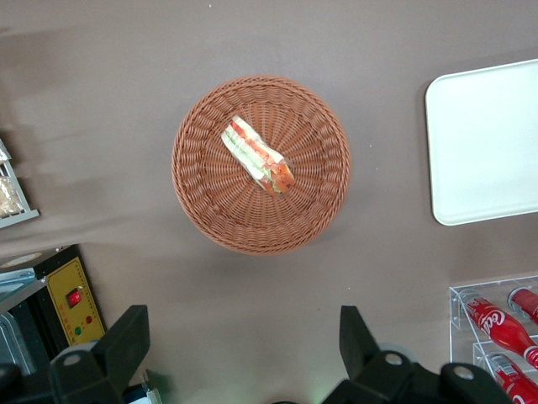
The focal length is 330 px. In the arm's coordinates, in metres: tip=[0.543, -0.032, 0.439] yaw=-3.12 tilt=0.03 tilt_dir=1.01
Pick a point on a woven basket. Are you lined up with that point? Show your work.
Woven basket: at (249, 220)
Where the gripper would land: (267, 189)
Error right in the image ≈ -0.033 m
Error up in the image ≈ -0.055 m
Image right, in the arm's axes = (cos(yaw), sin(yaw)) = (cos(-3.12), sin(-3.12)) = (-1.000, -0.022)
Image up, in the arm's axes = (-sin(yaw), cos(yaw)) = (0.022, -1.000)
Move = error right × image right + error up × image up = -0.033 × (-1.000, -0.022) + (-0.055) × (0.022, -1.000) = (0.032, 0.056) m
New position = tip + move = (0.543, -0.032) + (0.032, 0.056) = (0.575, 0.024) m
Distance to move = √(0.032² + 0.056²) = 0.064 m
Lined up (within 0.02 m)? 0.064 ≥ 0.02, so no
